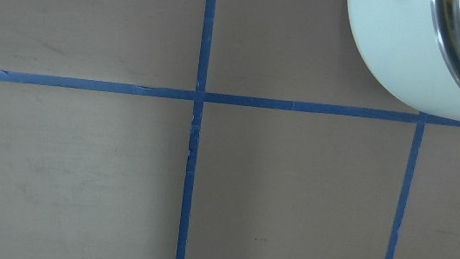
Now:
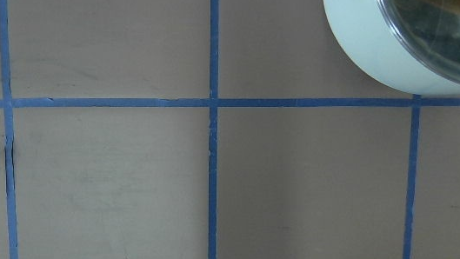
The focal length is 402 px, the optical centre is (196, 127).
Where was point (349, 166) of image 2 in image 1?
[339, 180]
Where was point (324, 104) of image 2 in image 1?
[323, 111]
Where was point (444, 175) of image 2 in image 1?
[437, 198]
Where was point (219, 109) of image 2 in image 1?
[205, 104]
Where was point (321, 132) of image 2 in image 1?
[315, 141]
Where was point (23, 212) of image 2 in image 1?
out of view
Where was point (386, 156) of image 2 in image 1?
[381, 173]
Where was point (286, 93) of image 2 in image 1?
[283, 94]
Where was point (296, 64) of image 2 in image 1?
[298, 62]
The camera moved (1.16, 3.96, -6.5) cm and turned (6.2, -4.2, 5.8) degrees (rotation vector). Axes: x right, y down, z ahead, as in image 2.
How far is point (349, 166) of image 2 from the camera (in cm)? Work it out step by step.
In image 1: (339, 180)
Lens distortion: small
Without the rotation = (339, 180) rotated by (-6.2, 4.2, -5.8) degrees = (383, 210)
Parallax in y = 210 - 166 = 44 px
Pixels from centre = 210 - 127 = 83 px
Depth = (focal length · move down - pixels from centre · move ahead) / parallax = (402 · 3.96 - 83 · (-6.5)) / 44 = (1591.92 - (-539.5)) / 44 = 2131.42 / 44 = 48.4 cm
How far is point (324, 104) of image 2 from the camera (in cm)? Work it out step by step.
In image 1: (323, 111)
Lens distortion: small
Without the rotation = (323, 111) rotated by (-6.2, 4.2, -5.8) degrees = (356, 140)
Parallax in y = 140 - 104 = 36 px
Pixels from centre = 140 - 127 = 13 px
Depth = (focal length · move down - pixels from centre · move ahead) / parallax = (402 · 3.96 - 13 · (-6.5)) / 36 = (1591.92 - (-84.5)) / 36 = 1676.42 / 36 = 46.6 cm
